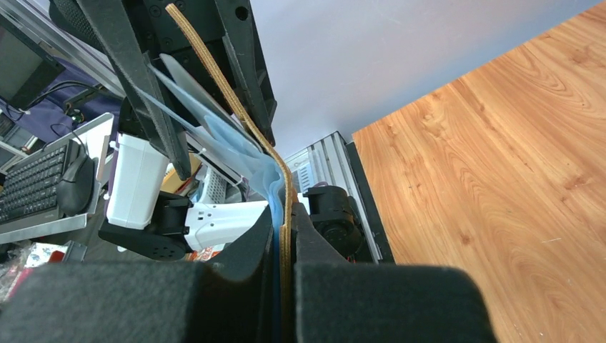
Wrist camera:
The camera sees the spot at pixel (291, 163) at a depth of 0.80 metres.
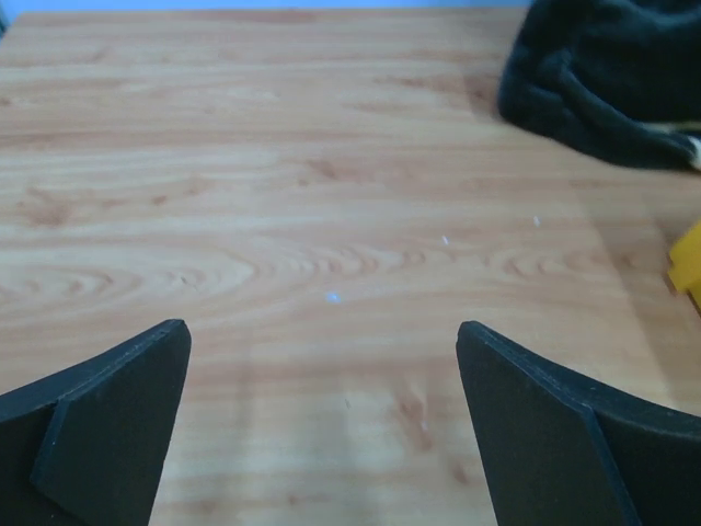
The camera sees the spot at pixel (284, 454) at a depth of 0.21 metres.
